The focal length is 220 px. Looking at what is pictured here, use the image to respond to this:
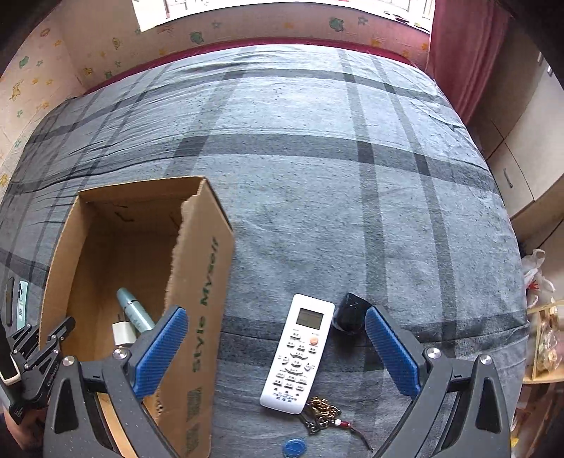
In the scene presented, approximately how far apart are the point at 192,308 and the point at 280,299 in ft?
0.356

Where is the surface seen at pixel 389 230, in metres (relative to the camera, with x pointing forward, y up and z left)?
(0.265, 0.019, -0.150)

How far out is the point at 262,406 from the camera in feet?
0.630

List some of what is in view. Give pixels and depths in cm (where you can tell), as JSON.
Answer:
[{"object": "box", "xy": [201, 299], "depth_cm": 17.4}, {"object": "grey plaid bed", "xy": [317, 159], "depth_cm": 31.7}, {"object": "bead keychain", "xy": [323, 412], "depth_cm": 18.7}, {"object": "blue tag", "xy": [294, 447]}, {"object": "white remote", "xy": [300, 352], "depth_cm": 20.6}, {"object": "red curtain", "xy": [462, 53]}]

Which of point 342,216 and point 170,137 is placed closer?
point 342,216

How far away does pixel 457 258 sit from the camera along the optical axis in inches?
9.50

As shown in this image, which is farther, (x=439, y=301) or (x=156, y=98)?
(x=156, y=98)

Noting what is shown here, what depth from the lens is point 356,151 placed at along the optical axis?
32.2 centimetres

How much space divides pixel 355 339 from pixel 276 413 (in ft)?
0.408

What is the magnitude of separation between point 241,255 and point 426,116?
53.6 centimetres

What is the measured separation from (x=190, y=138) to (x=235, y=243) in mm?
247

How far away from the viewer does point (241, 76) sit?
1.433 ft

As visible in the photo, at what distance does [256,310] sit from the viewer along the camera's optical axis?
23.5 cm

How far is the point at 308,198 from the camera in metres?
0.290

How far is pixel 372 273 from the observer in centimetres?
24.5

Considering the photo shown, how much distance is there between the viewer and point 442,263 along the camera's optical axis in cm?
24.1

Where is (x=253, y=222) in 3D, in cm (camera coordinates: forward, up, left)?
(27.6, 2.9, 3.1)

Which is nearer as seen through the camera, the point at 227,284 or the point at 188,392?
the point at 188,392
